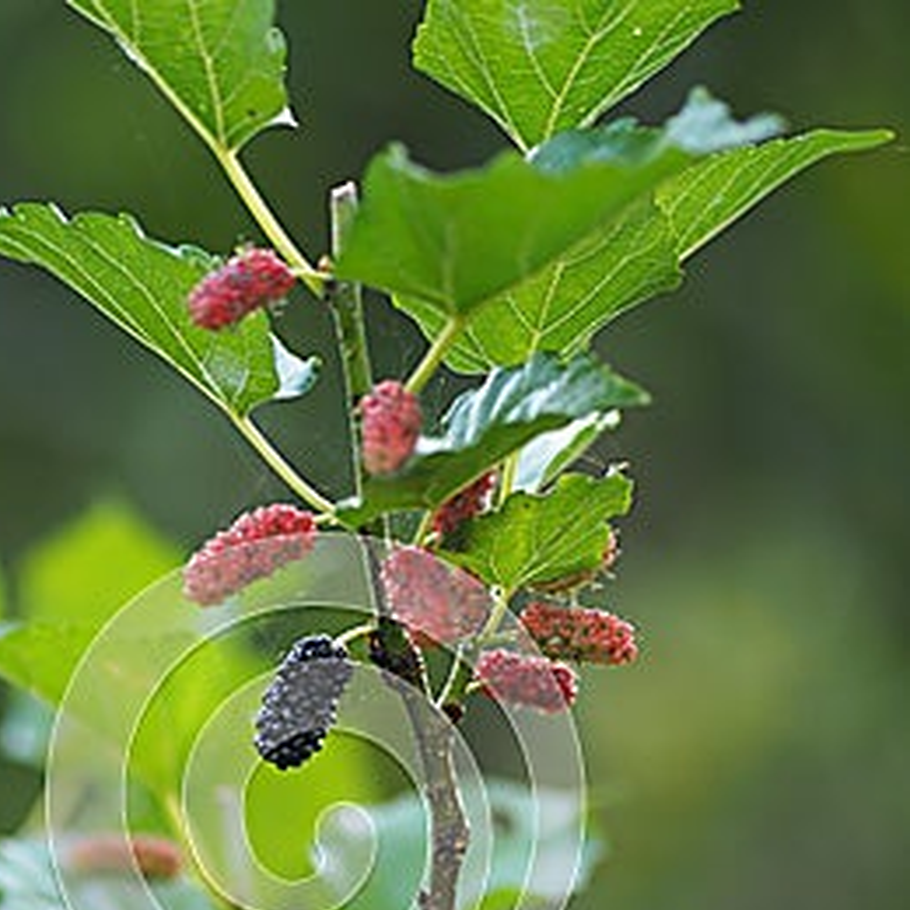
Depth estimate for the red unripe mulberry near (250, 551), please. (in m) Digits only. 0.581
distance the green leaf near (635, 253) and the black ripe mulberry near (302, 701)
(in m) Digits only. 0.094
depth of pixel (124, 894)
(in m) Digits only. 0.801
Which one is farther, camera-wise: the black ripe mulberry near (302, 701) or pixel (148, 652)? pixel (148, 652)
